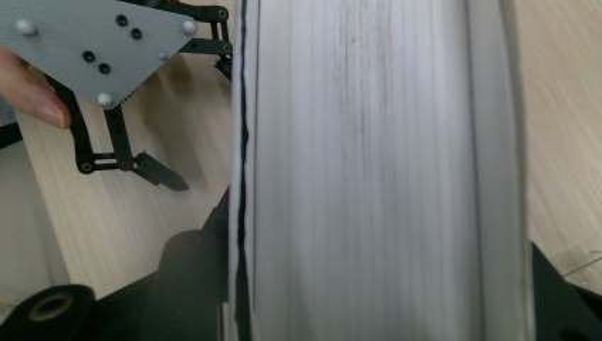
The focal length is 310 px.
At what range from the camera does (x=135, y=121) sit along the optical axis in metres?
0.26

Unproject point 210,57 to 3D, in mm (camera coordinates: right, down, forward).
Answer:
(-78, -98, 269)

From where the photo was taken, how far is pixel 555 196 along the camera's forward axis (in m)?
0.25

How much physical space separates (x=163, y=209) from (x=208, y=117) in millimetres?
84

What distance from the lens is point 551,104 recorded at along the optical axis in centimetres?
26.0

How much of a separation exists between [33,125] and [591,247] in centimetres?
46.7

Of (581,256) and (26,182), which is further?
(26,182)

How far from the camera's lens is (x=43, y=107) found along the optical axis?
0.561 ft

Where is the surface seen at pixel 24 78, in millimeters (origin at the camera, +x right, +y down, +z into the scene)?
(-151, -50, 168)

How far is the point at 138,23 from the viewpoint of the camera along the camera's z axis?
0.14 meters

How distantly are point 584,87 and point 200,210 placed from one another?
33.9 cm

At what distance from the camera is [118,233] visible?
24.7cm

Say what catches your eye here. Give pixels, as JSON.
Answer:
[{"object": "page block", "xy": [369, 171]}]

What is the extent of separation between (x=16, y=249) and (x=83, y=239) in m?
0.14

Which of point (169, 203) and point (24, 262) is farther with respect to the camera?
point (24, 262)

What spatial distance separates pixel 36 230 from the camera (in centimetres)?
31.9

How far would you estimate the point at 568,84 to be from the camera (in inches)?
10.33

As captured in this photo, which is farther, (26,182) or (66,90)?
(26,182)
